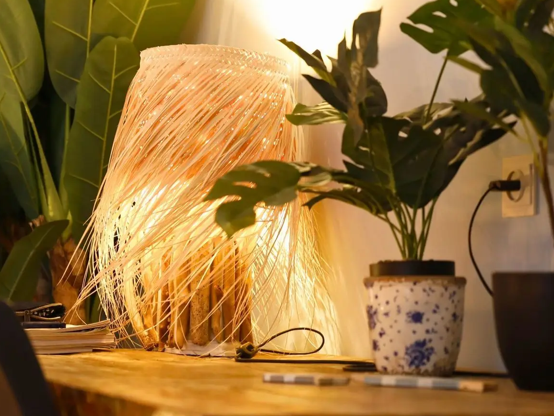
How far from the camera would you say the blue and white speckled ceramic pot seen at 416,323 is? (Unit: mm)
About 1707 mm.
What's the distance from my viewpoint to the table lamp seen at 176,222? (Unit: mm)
About 2083 mm.
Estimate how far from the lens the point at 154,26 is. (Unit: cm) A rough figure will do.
About 289 cm.
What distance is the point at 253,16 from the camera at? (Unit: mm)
About 2675 mm.
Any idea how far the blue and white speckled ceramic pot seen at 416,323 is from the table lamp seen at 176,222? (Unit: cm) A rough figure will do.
About 50 cm.
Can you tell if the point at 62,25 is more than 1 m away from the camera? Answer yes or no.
Yes.
